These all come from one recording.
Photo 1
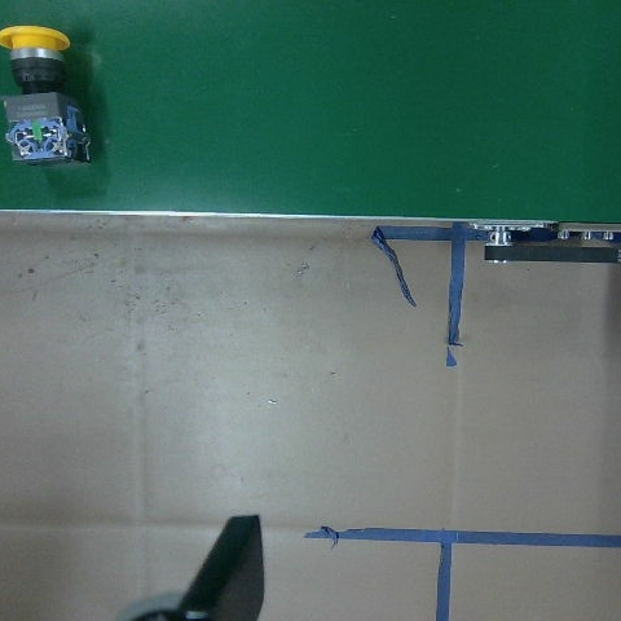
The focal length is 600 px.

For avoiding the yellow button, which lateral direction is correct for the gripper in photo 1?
right
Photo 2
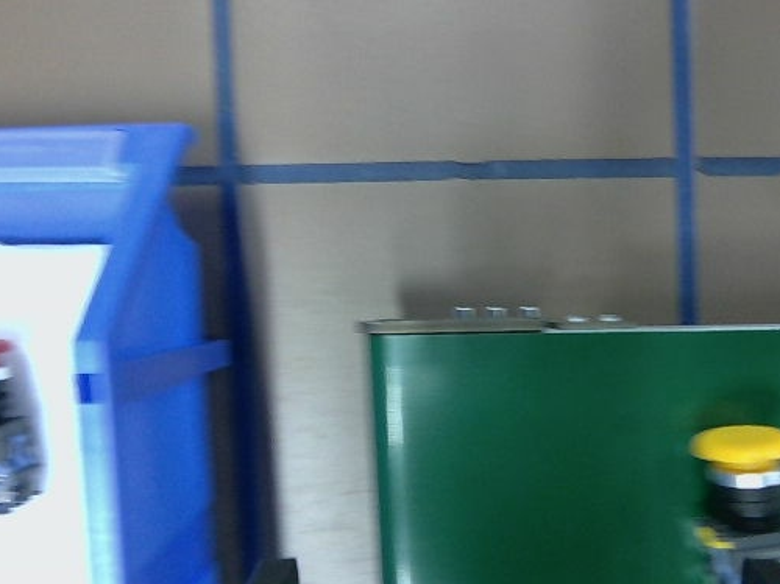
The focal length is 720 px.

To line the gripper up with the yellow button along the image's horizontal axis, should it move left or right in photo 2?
right
